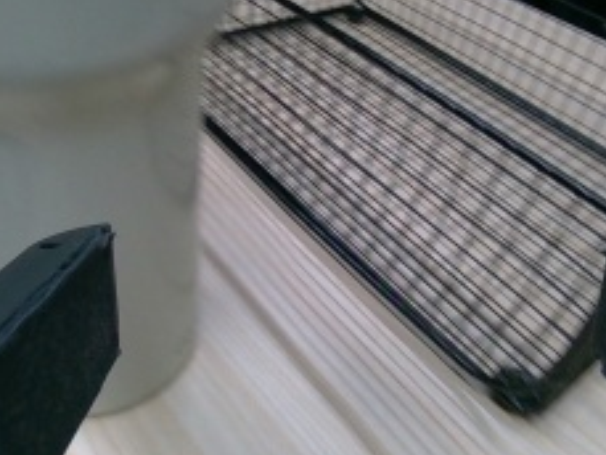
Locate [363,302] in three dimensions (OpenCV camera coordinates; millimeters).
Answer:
(27, 34, 260)

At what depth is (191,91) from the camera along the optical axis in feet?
0.493

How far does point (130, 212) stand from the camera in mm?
154

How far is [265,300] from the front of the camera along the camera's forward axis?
0.835 feet

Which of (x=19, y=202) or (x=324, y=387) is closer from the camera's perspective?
(x=19, y=202)

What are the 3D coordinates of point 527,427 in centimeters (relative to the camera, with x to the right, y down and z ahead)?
(8.7, 7.7, 22.5)

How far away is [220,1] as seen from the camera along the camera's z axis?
0.128m

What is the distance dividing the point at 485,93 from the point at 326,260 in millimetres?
209

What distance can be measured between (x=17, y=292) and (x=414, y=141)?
30.7 centimetres

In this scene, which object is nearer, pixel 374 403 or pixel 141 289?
pixel 141 289

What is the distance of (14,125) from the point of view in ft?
0.391

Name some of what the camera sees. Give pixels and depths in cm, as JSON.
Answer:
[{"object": "tumbler", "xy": [22, 91], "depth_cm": 11.0}]

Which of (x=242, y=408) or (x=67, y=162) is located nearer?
(x=67, y=162)

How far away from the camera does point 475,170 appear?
340 millimetres

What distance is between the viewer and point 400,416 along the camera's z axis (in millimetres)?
222

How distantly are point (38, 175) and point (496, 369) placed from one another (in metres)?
0.191

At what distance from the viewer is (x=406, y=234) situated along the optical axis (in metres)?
0.295

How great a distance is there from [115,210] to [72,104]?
1.47 inches
